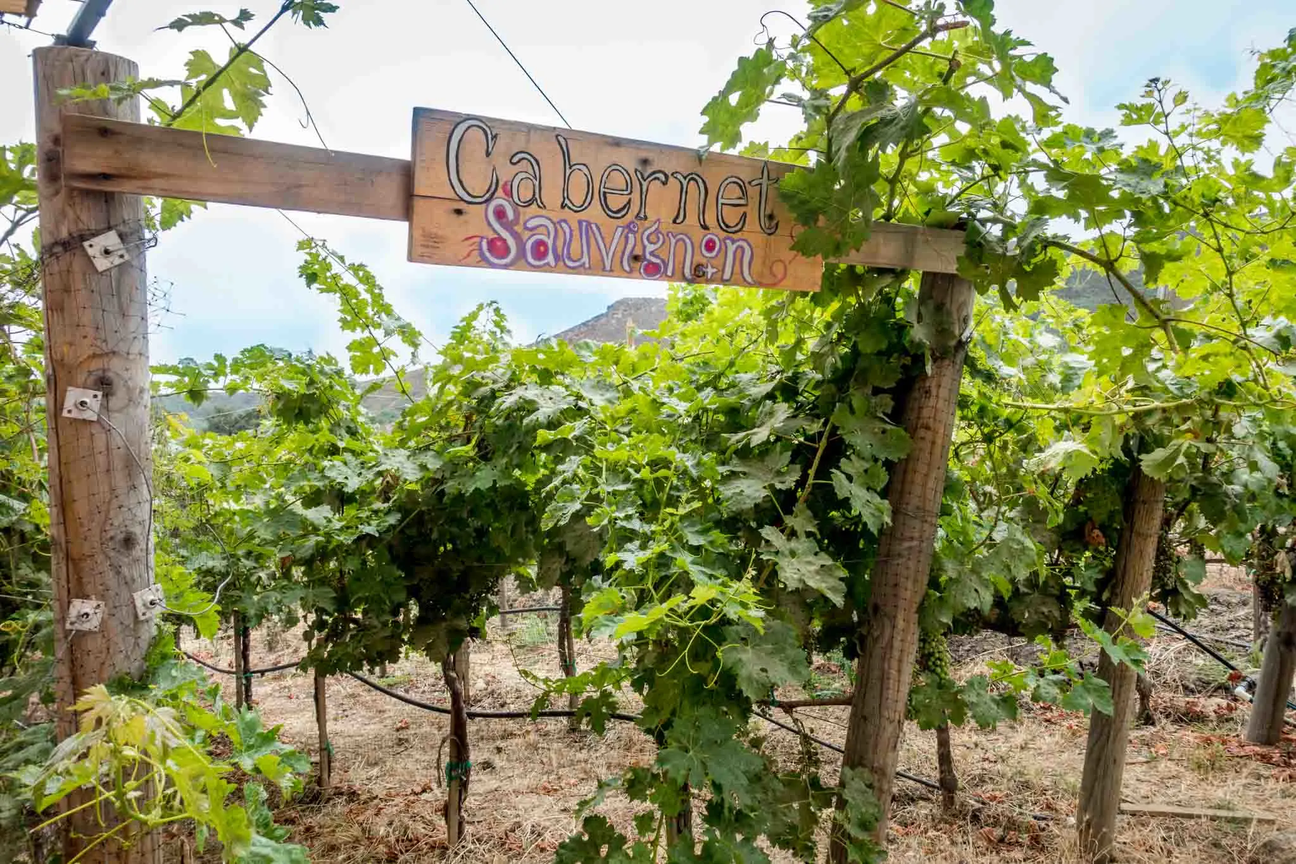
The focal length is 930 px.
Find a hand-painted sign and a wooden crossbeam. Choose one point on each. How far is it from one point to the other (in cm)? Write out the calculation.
Hand-painted sign: at (596, 206), depth ≈ 203.8 cm
Wooden crossbeam: at (337, 181), depth ≈ 187.7 cm
Gap across the image ≈ 51.5 cm
Depth gap = 203.8 − 187.7 = 16.1 cm
Straight-line distance = √(gap across the image² + depth gap²) = √(51.5² + 16.1²) = 54.0 cm
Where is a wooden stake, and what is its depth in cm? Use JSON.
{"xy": [458, 750], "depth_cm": 379.8}
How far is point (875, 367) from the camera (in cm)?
229.3
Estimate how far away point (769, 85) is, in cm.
201.6
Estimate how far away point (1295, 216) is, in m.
2.388
